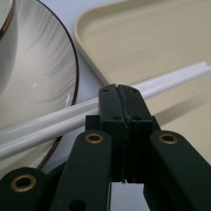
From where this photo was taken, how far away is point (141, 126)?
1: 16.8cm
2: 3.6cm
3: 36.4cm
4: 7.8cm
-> 4
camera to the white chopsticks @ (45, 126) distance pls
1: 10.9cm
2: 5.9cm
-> 1
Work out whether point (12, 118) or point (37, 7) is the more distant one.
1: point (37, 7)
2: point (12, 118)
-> 1
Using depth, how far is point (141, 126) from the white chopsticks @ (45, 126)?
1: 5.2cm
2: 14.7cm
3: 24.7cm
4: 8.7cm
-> 1
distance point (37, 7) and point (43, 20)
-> 1.1cm
